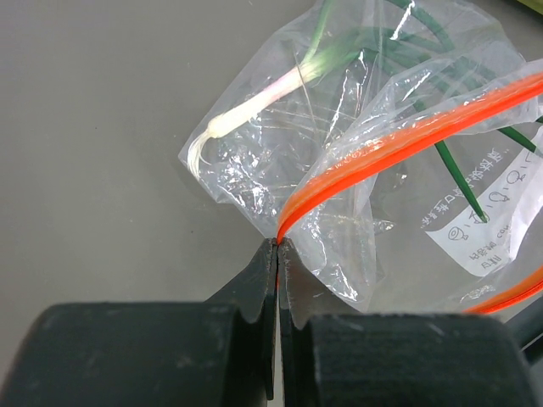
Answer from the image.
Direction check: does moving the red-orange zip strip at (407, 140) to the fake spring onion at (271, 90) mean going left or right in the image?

left

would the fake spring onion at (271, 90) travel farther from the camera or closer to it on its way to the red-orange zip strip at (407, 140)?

closer

